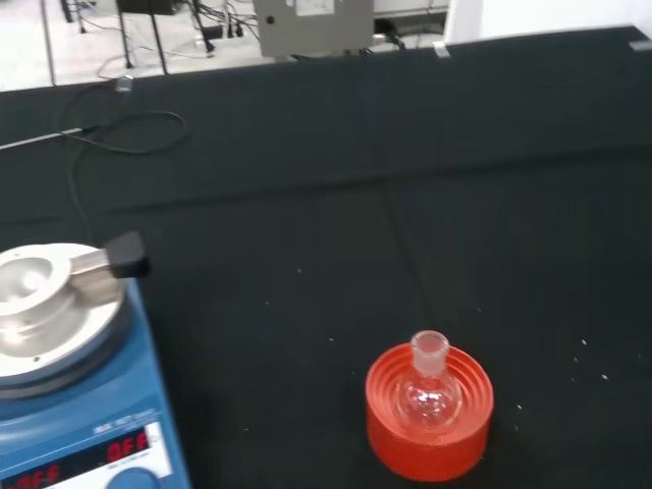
Relative to the camera, the flask near (429,386) sits at a depth of 0.459 metres.
Measured point to point, pixel (502,328) and the flask near (429,386) are 0.145 metres apart.
The estimated depth of pixel (363,355) from the camera is 0.557 metres.
Pixel (277,36) and pixel (502,328) differ in depth, and the closer of them is pixel (502,328).
Pixel (76,327) is at a depth of 0.482 metres.
The actual distance between pixel (264,32) and pixel (277,36) is close to 0.052 metres.
Seen from the camera, pixel (504,267) lies at a depth of 0.631 metres.
